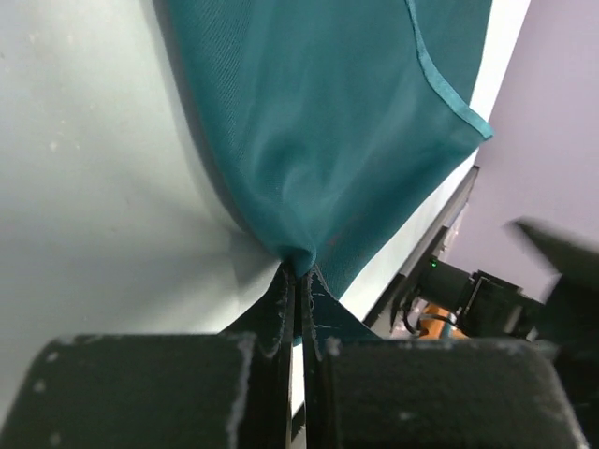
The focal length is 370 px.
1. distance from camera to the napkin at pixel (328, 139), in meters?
about 0.15 meters
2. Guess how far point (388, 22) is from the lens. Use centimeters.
about 16 centimeters
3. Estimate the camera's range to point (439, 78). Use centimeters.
about 22 centimeters
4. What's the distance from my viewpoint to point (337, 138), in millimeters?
about 159 millimeters
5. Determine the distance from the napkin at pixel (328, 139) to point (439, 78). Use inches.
about 4 inches
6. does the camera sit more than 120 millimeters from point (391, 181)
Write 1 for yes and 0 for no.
1
